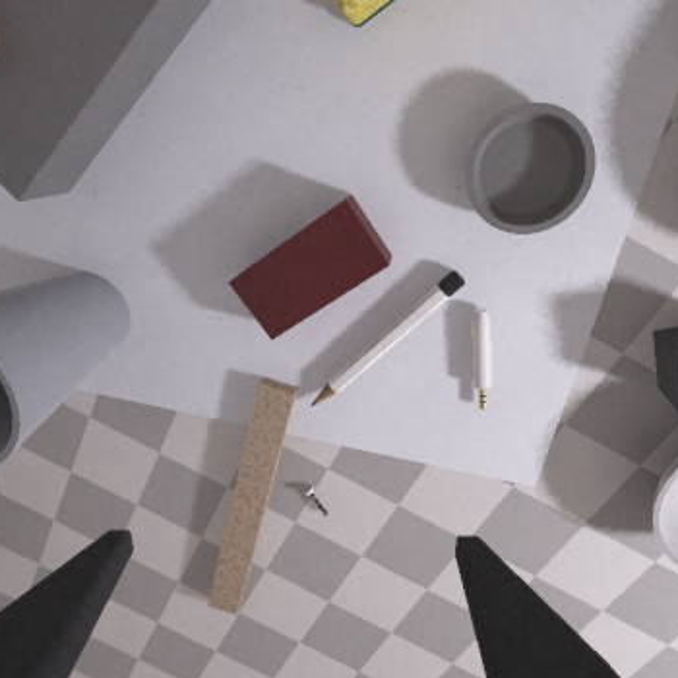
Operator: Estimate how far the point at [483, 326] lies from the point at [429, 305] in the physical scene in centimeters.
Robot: 3 centimetres.
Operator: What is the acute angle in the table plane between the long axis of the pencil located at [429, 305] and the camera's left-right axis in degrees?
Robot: 46°.
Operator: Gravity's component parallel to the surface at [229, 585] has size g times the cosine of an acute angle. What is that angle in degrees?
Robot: 90°.
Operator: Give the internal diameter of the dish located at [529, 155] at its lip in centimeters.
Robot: 5 centimetres.
